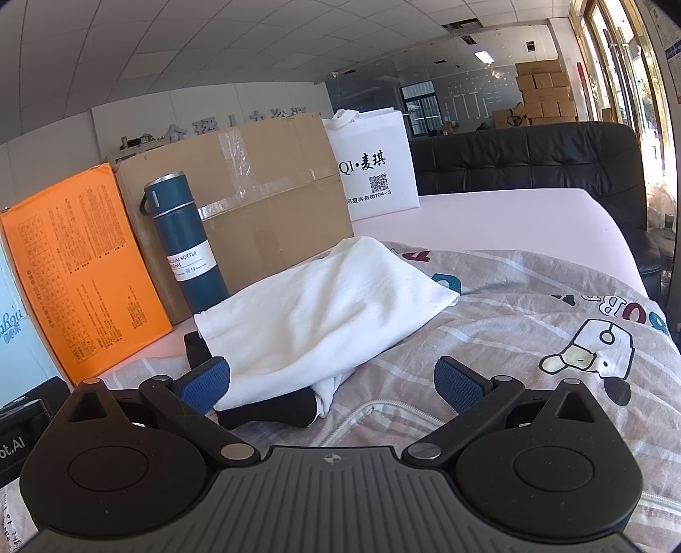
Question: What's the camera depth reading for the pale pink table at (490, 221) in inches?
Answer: 21.4 inches

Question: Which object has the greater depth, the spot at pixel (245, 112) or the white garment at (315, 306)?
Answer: the spot at pixel (245, 112)

